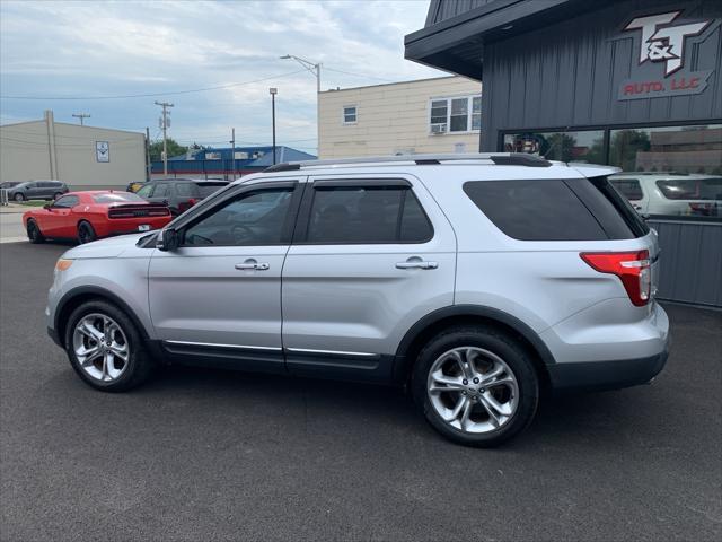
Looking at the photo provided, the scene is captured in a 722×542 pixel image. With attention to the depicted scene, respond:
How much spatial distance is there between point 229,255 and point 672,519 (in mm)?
3121

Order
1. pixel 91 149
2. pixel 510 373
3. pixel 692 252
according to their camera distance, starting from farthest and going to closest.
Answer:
pixel 91 149, pixel 692 252, pixel 510 373

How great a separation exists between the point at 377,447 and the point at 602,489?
1.34 m

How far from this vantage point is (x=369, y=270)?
3793 millimetres

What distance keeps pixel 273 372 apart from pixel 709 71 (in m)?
6.43

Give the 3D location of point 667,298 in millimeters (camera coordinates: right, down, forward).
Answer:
(4086, 369, 7773)

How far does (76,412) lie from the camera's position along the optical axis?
4.30m

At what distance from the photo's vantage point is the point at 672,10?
7184mm

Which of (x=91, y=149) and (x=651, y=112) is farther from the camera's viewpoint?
(x=91, y=149)

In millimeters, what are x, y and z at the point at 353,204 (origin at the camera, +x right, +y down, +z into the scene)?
(-50, -454, 4004)

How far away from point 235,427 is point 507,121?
260 inches

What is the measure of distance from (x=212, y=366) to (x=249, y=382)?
2.06 ft

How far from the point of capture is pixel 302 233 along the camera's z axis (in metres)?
4.07

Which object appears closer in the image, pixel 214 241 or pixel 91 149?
pixel 214 241

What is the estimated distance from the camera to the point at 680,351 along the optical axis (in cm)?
572

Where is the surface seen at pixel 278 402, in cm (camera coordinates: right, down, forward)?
(-64, 101, 449)

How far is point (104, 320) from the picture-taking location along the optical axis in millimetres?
4629

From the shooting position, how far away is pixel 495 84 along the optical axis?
8.88 metres

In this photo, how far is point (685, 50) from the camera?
7.17 m

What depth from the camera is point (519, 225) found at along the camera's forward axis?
3.61 meters

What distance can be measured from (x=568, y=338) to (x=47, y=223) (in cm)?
1447

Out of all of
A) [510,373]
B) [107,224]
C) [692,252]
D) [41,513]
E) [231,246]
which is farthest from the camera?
[107,224]

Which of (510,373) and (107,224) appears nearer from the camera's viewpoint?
(510,373)
